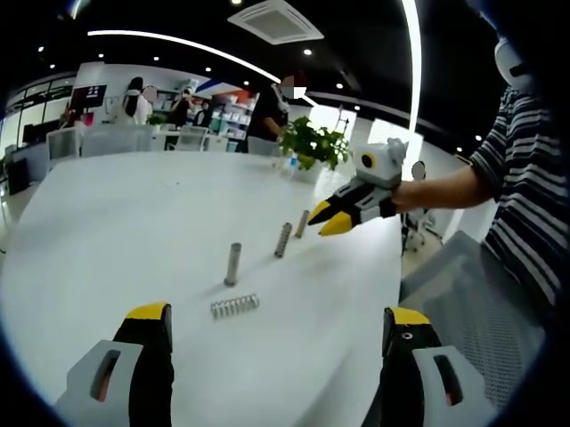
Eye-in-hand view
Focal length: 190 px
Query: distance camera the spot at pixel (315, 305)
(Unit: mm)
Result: About 220 mm.
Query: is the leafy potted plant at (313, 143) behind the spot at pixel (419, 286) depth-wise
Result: yes
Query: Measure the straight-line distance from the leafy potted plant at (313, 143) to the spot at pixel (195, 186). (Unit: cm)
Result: Best guess: 62 cm.
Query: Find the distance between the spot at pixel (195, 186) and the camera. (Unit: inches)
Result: I'd estimate 19 in.
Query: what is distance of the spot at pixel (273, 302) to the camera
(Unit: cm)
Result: 21 cm from the camera.
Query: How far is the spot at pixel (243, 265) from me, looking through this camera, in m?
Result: I'd estimate 0.26 m.
